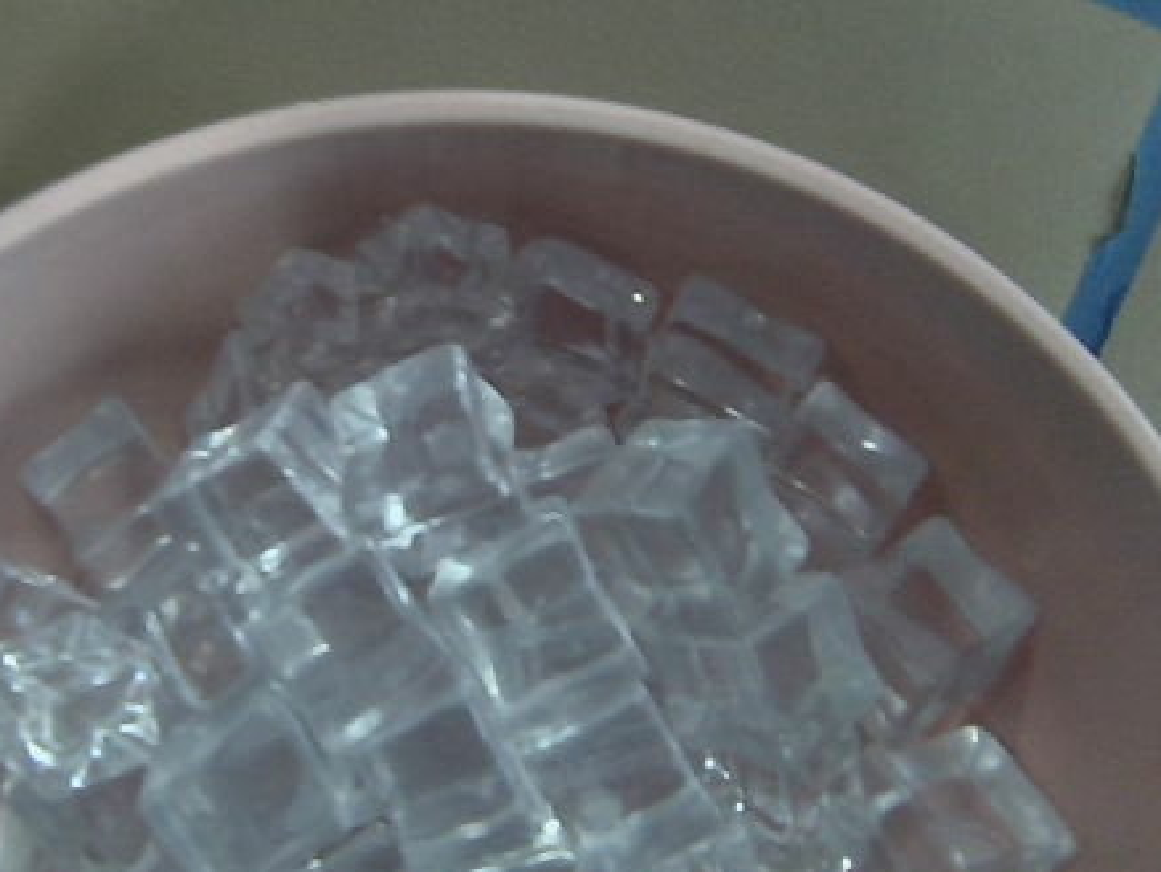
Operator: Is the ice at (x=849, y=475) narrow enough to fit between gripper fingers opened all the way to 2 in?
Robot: yep
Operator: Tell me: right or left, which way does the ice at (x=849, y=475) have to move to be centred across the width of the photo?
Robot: left
